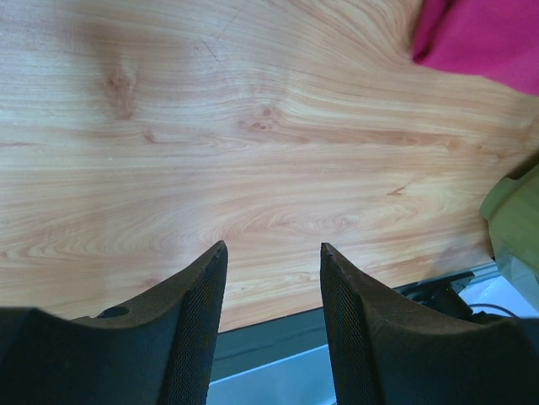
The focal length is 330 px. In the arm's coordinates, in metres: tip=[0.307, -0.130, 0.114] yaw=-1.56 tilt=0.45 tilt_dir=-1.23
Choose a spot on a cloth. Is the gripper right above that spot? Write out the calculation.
Cloth: at (487, 38)
Where the gripper would land: (209, 142)
Error right in the image ≈ 0.224 m
Error up in the image ≈ 0.046 m
Image right, in the arm's axes = (cos(yaw), sin(yaw)) = (cos(-1.56), sin(-1.56)) = (0.011, -1.000)
Image up, in the arm's axes = (-sin(yaw), cos(yaw)) = (1.000, 0.011)
Move = error right × image right + error up × image up = 0.224 × (0.011, -1.000) + 0.046 × (1.000, 0.011) = (0.048, -0.223) m
Goal = tip + move = (0.307, -0.130) + (0.048, -0.223) = (0.355, -0.353) m
Length of the move = √(0.048² + (-0.223)²) = 0.228 m
Lined up (within 0.02 m)? 0.228 ≥ 0.02, so no
